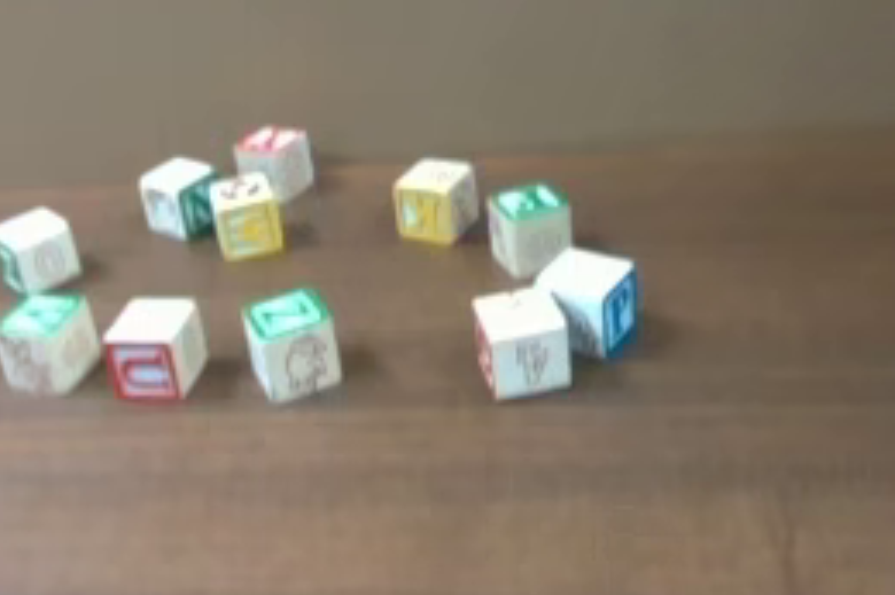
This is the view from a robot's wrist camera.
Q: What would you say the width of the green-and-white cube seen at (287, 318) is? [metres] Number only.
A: 0.033
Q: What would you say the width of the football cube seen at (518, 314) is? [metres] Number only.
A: 0.032
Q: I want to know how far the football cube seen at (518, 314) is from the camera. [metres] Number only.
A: 0.425
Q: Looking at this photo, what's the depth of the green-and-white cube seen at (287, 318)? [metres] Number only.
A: 0.441
